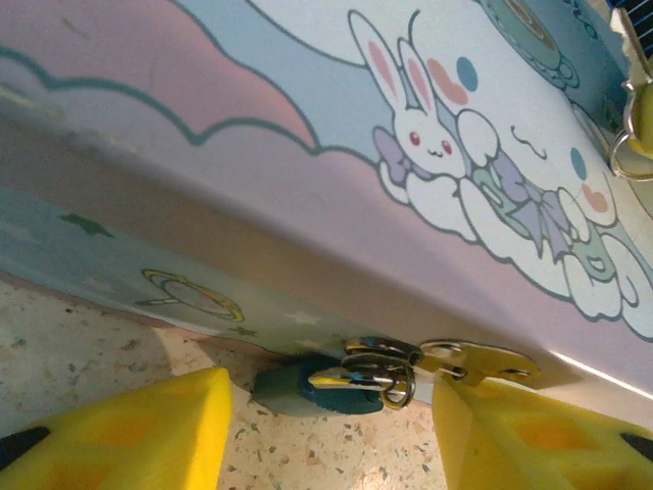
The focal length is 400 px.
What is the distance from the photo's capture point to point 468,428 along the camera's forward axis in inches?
2.83

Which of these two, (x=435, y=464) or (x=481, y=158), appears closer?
(x=481, y=158)

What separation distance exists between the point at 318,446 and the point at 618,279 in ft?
0.277

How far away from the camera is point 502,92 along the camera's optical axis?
7.7 cm

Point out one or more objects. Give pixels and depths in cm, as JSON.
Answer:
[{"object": "padlock", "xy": [306, 391], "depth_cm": 8.8}]

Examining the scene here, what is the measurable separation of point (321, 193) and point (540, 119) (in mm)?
62

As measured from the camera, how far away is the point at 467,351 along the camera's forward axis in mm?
64

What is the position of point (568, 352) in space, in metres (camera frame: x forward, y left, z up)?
(0.060, -0.037, -0.016)

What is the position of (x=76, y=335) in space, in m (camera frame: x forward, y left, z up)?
(0.089, 0.057, -0.021)

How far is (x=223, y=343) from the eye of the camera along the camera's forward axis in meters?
0.100

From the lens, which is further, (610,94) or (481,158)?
(610,94)

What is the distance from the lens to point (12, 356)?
82mm

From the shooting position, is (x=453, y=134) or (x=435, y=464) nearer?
(x=453, y=134)

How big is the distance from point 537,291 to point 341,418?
0.077 metres

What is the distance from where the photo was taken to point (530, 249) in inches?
2.51

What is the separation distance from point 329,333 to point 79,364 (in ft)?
0.191

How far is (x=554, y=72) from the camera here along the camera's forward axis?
0.093 m

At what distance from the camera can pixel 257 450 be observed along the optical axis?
0.102 m
